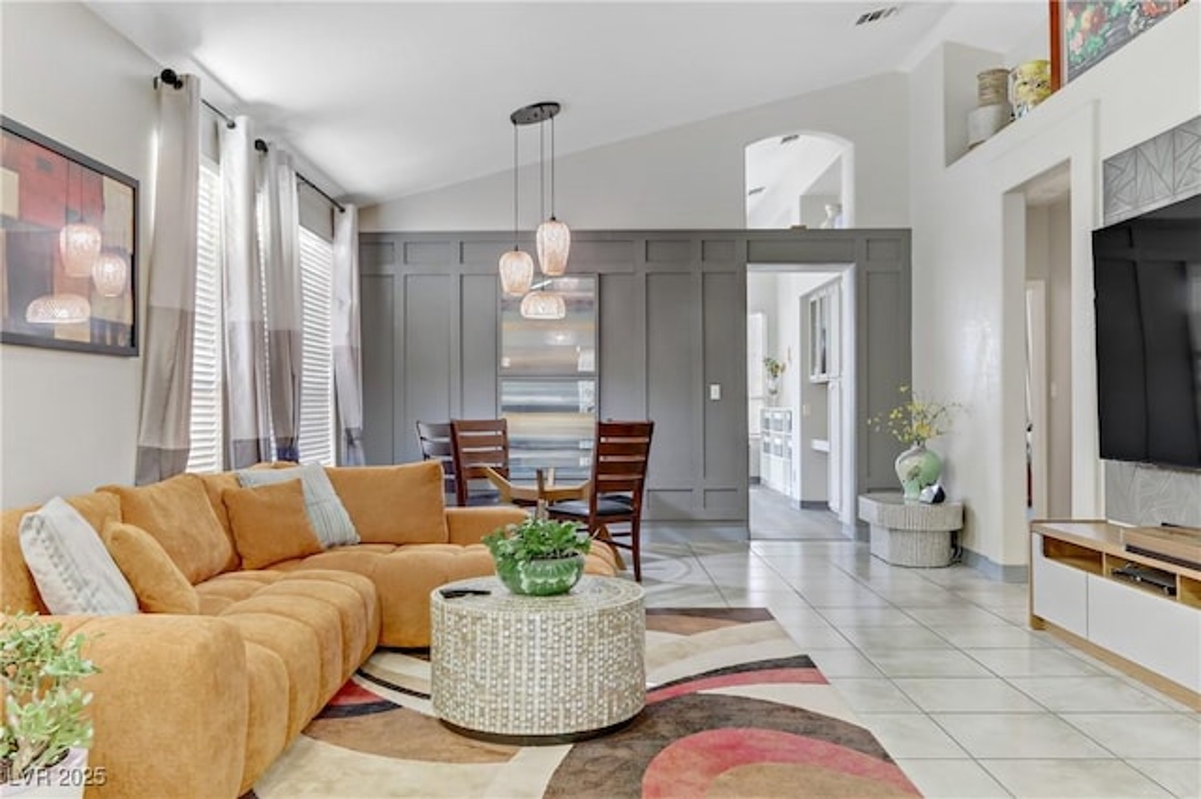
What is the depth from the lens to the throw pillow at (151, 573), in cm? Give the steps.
Edge pixels: (105, 526), (199, 612)
True size across the line of sight ≈ 38.5 cm
Size in pixels = √((199 − 105)² + (612 − 526)²) = 127 px
Focal length ≈ 850 px
Depth = focal length × true size / size in pixels = 850 × 38.5 / 127 = 257.7 cm
